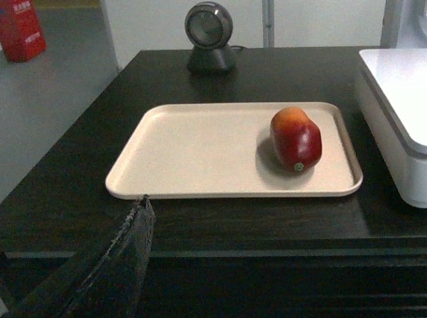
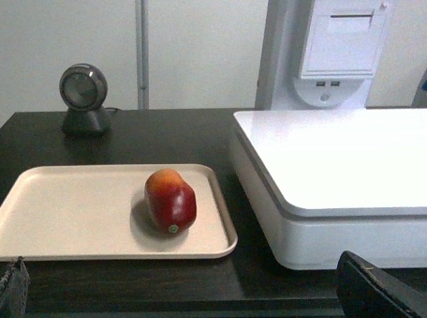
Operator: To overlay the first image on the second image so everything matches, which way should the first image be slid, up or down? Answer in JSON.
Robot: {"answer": "down"}
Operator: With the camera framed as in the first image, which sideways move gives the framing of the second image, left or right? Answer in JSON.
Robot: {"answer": "right"}
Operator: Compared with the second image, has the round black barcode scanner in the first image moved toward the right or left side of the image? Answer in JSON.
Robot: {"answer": "right"}
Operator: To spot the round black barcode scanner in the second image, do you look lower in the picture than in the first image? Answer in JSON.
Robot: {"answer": "yes"}
